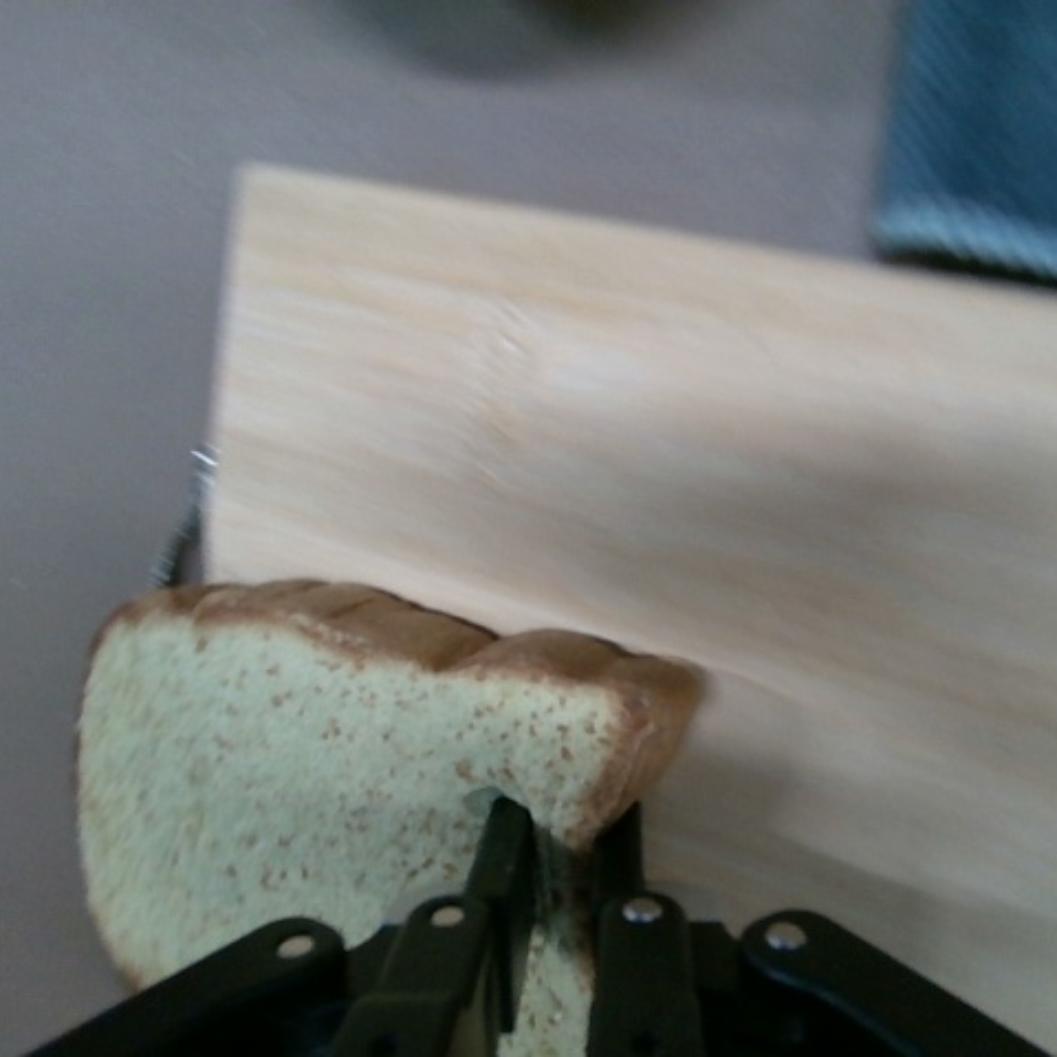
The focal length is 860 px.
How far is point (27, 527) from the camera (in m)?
0.23
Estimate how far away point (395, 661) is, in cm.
16.1
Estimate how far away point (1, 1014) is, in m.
0.26
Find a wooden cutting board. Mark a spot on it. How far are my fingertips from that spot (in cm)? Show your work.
Where the fingertips would meet: at (567, 842), depth ≈ 16.4 cm
Wooden cutting board: at (818, 478), depth ≈ 14.5 cm
Ahead = object depth - fingertip depth = 14.5 - 16.4 = -1.9 cm
Right of the fingertips ≈ 4.4 cm
Down from the fingertips ≈ -6.9 cm
Straight-line distance = √(ahead² + right² + down²) = √((-1.9)² + 4.4² + (-6.9)²) = 8.4 cm
